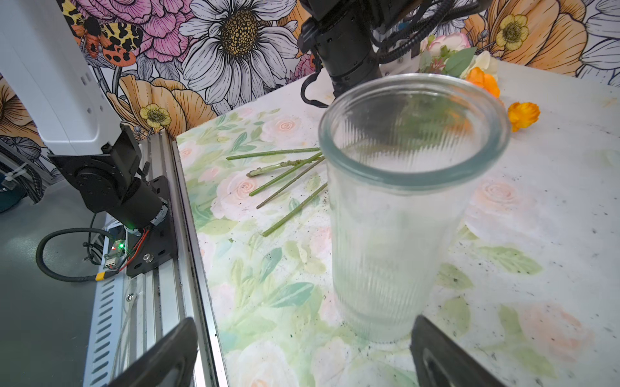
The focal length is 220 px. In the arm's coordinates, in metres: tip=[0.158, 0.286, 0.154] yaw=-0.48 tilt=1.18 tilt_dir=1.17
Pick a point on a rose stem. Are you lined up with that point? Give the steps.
Rose stem: at (298, 208)
Going straight down, the gripper lands at: (333, 368)
Error right in the image ≈ -0.034 m
Error up in the image ≈ 0.187 m
Image right, in the arm's axes = (cos(yaw), sin(yaw)) = (cos(-0.48), sin(-0.48)) = (0.887, -0.462)
Image up, in the arm's axes = (-sin(yaw), cos(yaw)) = (0.462, 0.887)
Move = error right · image right + error up · image up = -0.034 · (0.887, -0.462) + 0.187 · (0.462, 0.887) = (0.056, 0.182) m
Goal = tip + move = (0.158, 0.286) + (0.056, 0.182) = (0.214, 0.468) m
Length of the move = √(0.056² + 0.182²) = 0.190 m
Lined up (within 0.02 m)? 0.190 ≥ 0.02, so no
